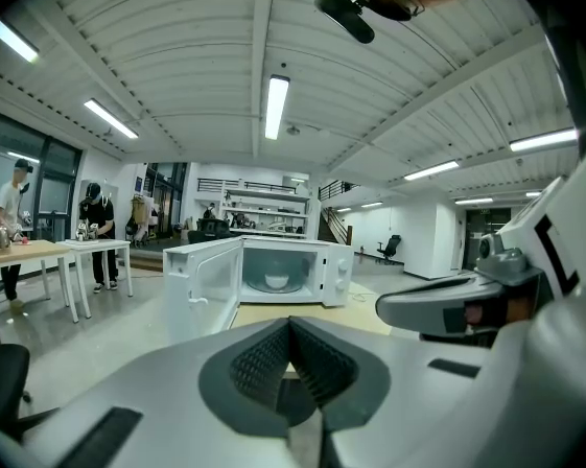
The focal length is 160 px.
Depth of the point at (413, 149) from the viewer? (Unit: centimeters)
Around 254.0 cm
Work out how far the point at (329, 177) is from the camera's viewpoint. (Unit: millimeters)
Around 4068 mm
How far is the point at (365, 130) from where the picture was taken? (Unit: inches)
Around 92.9 in
